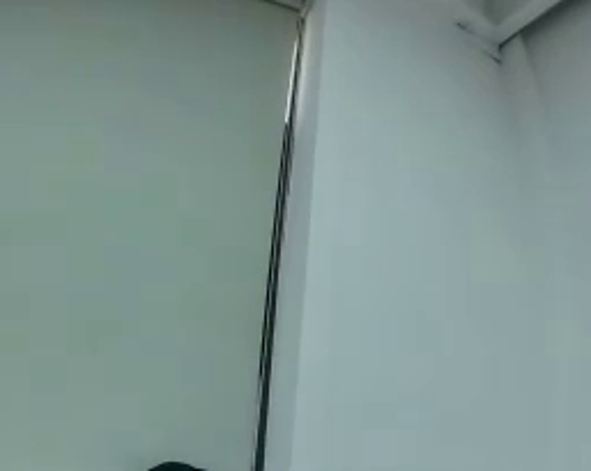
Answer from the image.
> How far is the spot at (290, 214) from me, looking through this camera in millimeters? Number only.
1134
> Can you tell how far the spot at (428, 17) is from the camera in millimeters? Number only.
1536
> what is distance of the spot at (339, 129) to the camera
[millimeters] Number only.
1112
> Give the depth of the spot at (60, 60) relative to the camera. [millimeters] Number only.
1064
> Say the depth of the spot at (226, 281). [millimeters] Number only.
1070
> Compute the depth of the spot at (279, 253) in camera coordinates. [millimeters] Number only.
1148
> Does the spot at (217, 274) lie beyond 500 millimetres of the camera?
yes
